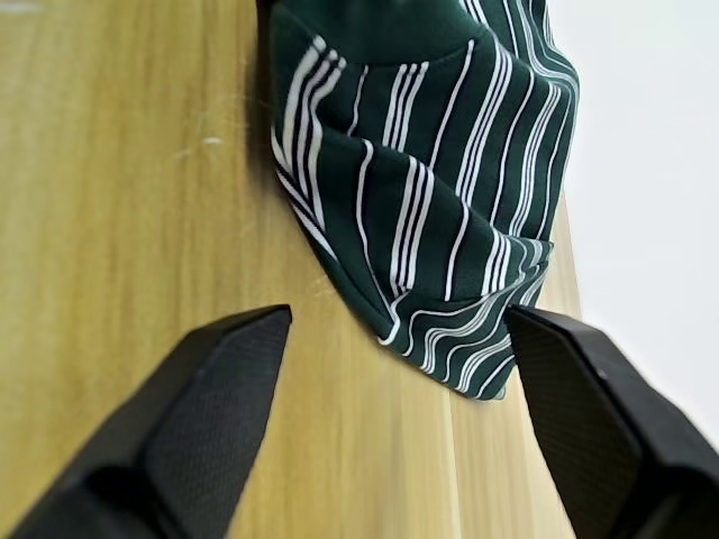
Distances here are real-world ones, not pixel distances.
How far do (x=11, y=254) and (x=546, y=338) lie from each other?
0.394 ft

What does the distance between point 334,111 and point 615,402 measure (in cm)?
12.7

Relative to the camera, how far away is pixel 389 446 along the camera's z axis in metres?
0.167

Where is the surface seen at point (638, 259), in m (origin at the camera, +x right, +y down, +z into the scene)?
(0.442, -0.043, 0.553)

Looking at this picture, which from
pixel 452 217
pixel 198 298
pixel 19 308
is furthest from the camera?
pixel 452 217

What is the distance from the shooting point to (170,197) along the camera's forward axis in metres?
0.100

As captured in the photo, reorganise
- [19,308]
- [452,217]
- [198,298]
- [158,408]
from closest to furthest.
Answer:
[158,408], [19,308], [198,298], [452,217]

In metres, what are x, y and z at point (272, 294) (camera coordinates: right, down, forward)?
(-0.034, 0.003, 0.123)

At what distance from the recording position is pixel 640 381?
6.0 cm

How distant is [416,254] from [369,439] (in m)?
0.089

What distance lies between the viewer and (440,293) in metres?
0.179

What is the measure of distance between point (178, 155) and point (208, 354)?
0.234ft

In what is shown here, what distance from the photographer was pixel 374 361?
164mm

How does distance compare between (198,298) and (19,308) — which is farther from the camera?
(198,298)

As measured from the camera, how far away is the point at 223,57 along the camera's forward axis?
0.375 ft

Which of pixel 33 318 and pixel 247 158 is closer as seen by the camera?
pixel 33 318

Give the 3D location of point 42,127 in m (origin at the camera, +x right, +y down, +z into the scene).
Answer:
(-0.078, -0.038, 0.081)

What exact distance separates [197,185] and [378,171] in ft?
0.219

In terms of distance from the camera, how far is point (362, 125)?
143mm

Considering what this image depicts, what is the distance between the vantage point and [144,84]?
0.321ft

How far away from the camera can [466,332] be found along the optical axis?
0.682 feet
